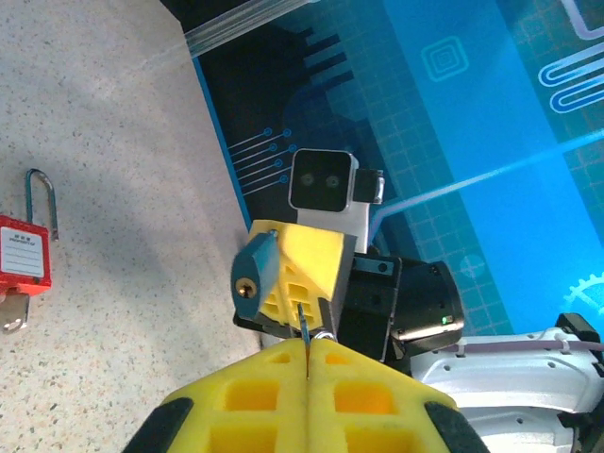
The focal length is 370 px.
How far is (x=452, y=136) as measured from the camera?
71.1 cm

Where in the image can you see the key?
(304, 327)

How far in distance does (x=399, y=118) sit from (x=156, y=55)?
46.0 cm

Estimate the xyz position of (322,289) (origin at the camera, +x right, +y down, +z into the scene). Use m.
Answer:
(0.009, 0.029, 0.167)

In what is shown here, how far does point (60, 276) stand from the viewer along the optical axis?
0.278 meters

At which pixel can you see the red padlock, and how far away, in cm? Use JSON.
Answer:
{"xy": [24, 261], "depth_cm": 23.1}

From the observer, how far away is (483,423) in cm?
35.6

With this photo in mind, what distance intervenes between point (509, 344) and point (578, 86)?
578 millimetres

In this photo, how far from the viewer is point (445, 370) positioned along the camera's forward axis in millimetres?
319

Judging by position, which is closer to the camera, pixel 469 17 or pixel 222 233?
pixel 222 233

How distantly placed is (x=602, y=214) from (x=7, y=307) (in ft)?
2.739

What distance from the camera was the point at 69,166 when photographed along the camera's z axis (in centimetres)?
32.6

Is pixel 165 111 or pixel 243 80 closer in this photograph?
pixel 165 111

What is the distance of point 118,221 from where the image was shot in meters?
0.364

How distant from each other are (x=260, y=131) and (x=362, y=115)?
22.2 centimetres

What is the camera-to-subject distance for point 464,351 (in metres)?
0.330

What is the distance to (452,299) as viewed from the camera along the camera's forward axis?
28.2 centimetres

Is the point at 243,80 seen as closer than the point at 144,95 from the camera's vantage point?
No

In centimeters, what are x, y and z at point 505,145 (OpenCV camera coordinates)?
(38.4, -15.1, 68.7)
